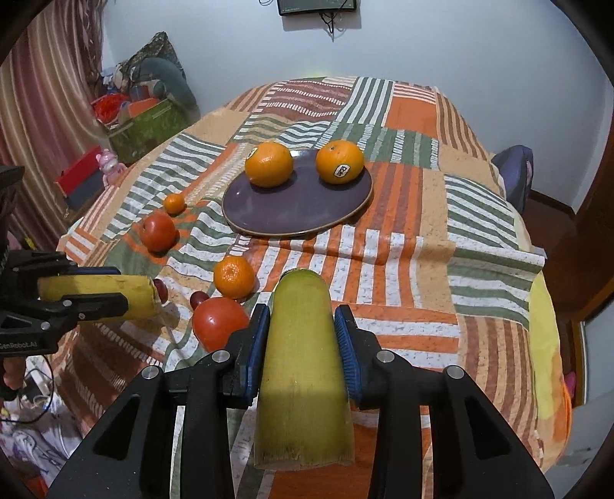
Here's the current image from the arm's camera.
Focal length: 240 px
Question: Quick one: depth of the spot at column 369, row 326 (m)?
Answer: 0.173m

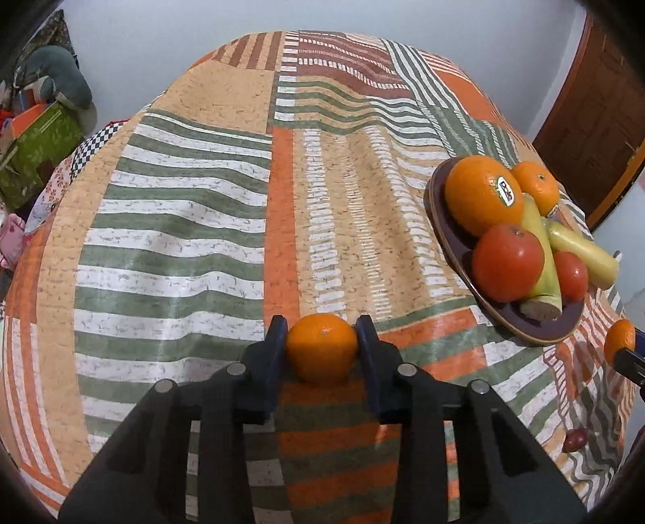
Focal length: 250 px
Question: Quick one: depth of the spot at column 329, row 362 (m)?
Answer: 0.099m

